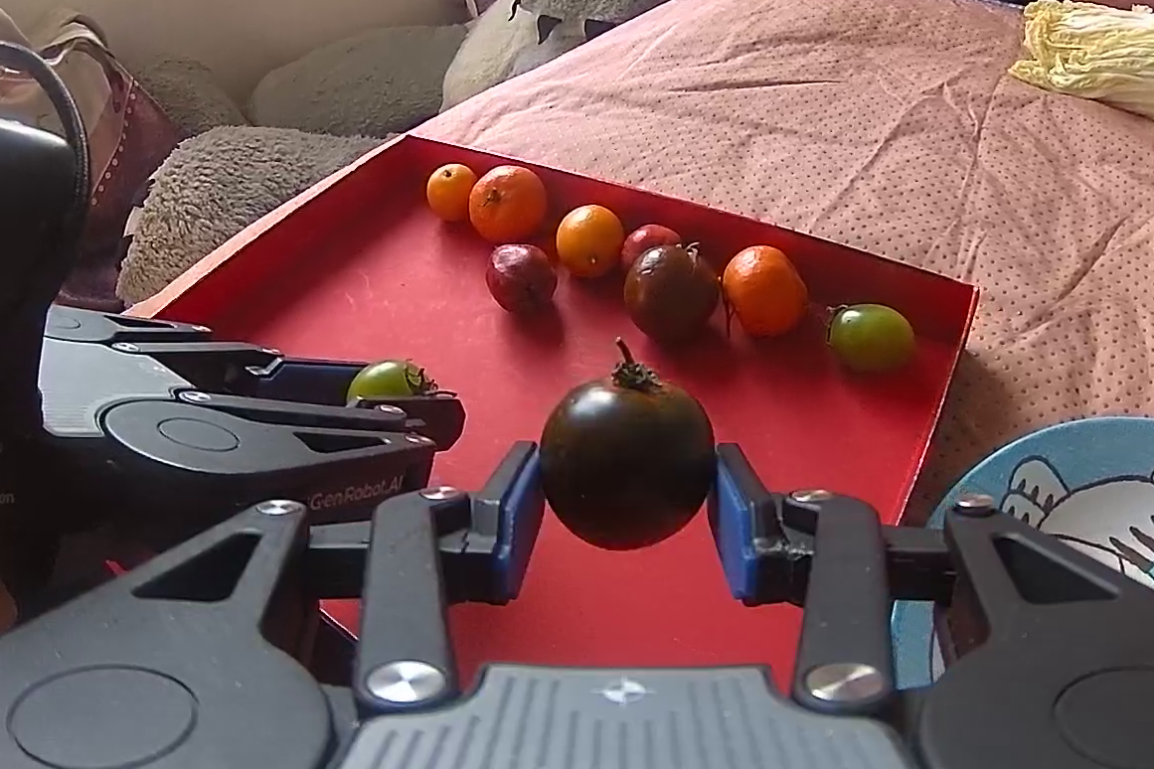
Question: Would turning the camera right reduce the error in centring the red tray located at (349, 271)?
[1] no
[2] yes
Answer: [1]

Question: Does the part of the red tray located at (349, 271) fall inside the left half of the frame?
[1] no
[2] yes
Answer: [2]

